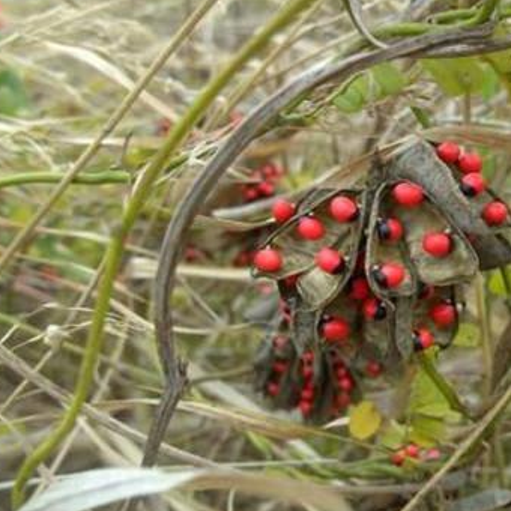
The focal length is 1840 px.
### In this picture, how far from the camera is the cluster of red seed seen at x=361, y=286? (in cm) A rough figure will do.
39 cm

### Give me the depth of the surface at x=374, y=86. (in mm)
416 mm

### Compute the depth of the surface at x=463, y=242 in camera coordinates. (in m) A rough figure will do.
0.38 m

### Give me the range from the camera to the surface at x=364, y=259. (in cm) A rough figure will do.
39 cm

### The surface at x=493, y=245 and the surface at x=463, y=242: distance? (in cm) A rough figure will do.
1 cm

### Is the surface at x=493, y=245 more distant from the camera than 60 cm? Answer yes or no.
no

